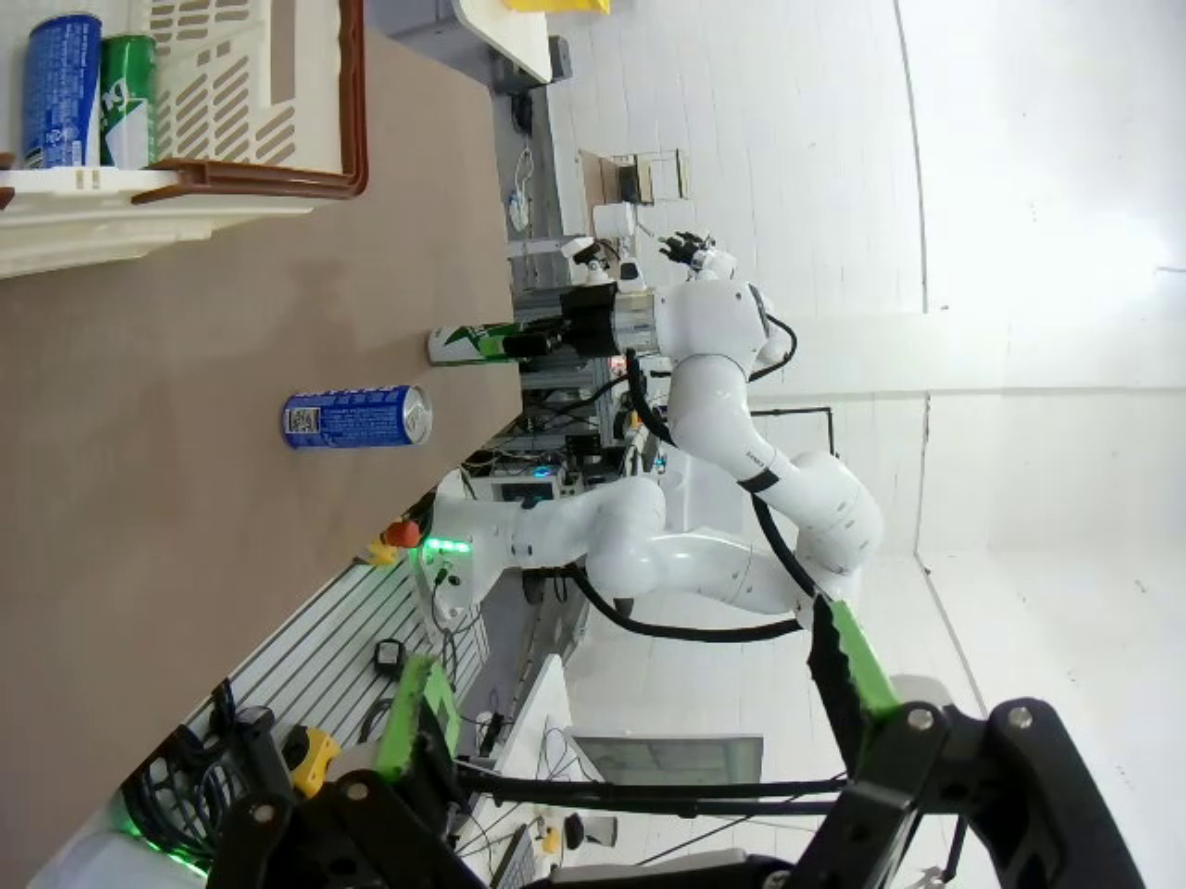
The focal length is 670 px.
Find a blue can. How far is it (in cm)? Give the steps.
Position in the image: (353, 419)
Endpoints: (356, 389), (358, 446)
Apparent size = sqrt((358 - 356)^2 + (446 - 389)^2) = 57 px
Real size ≈ 5.0 cm
Depth = focal length * real size / apparent size = 670 * 5.0 / 57 = 58.8 cm
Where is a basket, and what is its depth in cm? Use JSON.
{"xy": [188, 175], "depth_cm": 21.8}
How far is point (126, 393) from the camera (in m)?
0.387
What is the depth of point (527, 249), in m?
2.576
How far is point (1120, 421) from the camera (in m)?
3.633
